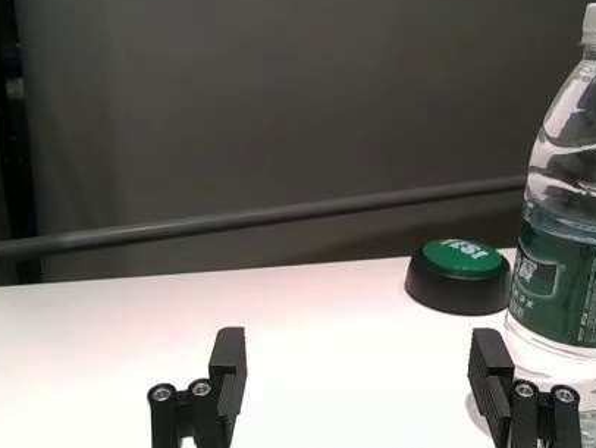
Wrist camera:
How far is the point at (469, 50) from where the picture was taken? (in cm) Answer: About 102.2 cm.
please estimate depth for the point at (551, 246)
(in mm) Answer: The point at (551, 246) sits about 266 mm away.
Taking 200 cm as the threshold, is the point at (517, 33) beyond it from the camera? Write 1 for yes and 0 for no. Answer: 0
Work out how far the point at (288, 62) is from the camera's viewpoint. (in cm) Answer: Its depth is about 91.0 cm.
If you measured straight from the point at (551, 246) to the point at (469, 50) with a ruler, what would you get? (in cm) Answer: Approximately 84.7 cm.
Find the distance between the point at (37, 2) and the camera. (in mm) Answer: 769 mm or so.
